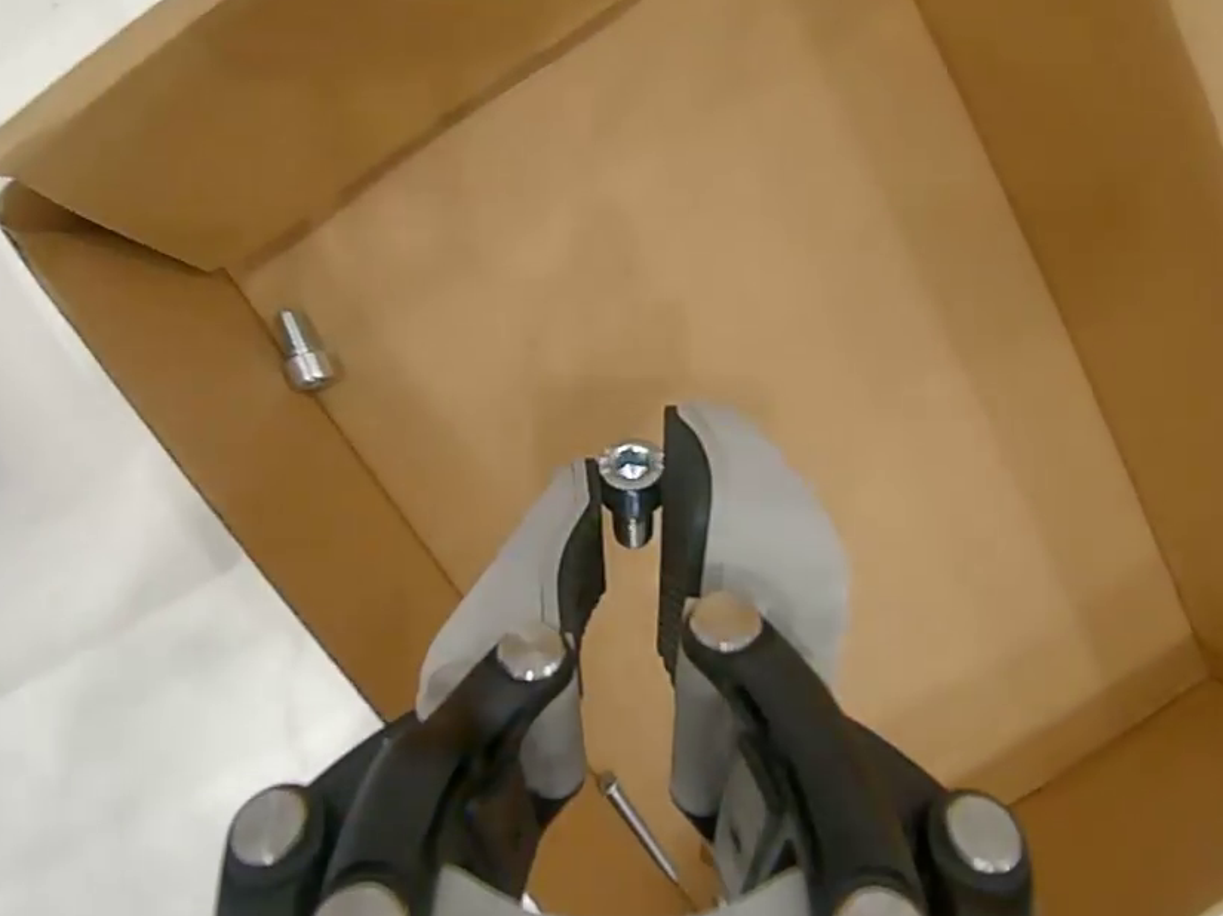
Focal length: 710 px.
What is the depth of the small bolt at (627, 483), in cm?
12.6
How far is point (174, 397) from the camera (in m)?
0.147
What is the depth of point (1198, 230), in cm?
16.5
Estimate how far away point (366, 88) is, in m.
0.157
